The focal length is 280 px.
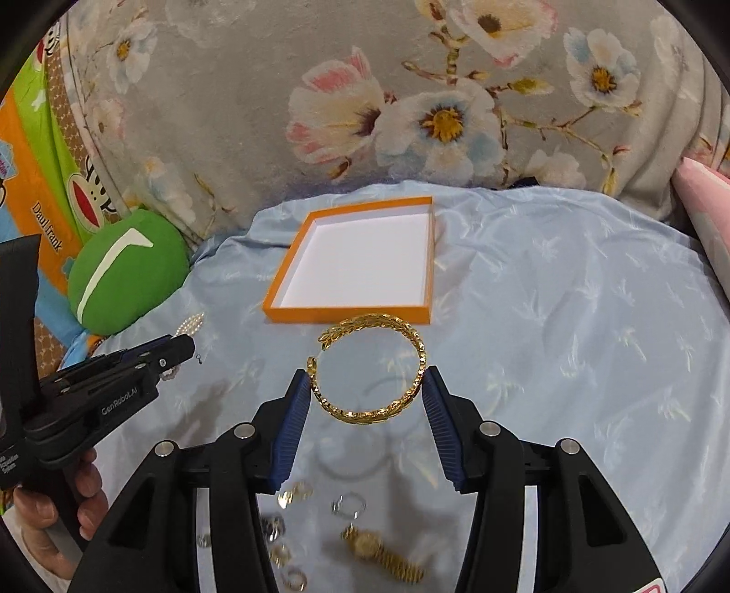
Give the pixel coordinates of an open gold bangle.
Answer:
[372,365]

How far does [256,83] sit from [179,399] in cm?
47.9

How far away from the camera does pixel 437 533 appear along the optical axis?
0.141 meters

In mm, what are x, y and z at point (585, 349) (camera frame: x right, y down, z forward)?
(213, 41, 213)

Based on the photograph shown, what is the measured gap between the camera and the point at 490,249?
0.340 m

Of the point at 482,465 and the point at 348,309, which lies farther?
the point at 348,309

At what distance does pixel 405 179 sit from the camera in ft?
1.523

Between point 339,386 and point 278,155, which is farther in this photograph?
point 278,155

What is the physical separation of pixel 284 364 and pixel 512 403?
0.230 m

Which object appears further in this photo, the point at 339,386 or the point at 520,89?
the point at 520,89

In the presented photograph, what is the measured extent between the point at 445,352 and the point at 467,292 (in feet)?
0.279

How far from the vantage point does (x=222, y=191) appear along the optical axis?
0.492 metres

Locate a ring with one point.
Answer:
[349, 505]

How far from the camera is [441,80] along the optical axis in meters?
0.303

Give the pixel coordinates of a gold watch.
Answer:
(383, 554)

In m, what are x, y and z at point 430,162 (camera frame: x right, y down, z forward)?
(0.108, -0.244, 0.424)

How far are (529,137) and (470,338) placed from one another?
0.368 m

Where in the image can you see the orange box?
(347, 315)

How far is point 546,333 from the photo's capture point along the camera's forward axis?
23.8 centimetres

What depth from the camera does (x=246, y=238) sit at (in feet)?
1.633

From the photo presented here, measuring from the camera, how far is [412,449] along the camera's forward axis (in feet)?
0.646
